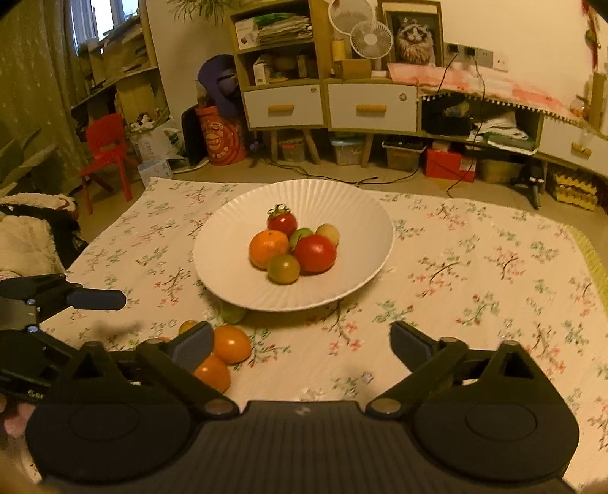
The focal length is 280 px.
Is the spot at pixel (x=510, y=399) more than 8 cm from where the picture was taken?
Nope.
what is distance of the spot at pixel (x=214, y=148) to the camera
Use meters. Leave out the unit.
1.395
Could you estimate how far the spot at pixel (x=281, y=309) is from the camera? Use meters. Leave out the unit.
0.216
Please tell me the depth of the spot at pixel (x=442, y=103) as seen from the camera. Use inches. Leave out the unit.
33.9
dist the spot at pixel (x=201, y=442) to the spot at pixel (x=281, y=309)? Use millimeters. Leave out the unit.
175
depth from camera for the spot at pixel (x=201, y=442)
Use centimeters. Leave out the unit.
4.1
